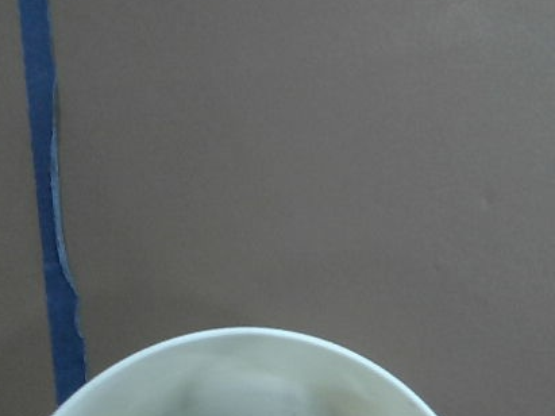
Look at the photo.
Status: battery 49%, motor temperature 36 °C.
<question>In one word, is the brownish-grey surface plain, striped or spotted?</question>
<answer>Plain</answer>
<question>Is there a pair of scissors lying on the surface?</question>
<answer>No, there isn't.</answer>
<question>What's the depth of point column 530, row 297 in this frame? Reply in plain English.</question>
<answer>That's 205 millimeters.</answer>
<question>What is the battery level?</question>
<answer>The battery level is 49%.</answer>
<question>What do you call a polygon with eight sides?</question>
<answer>A polygon with eight sides is called an octagon.</answer>
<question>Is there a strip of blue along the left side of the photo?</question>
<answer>Yes, there is.</answer>
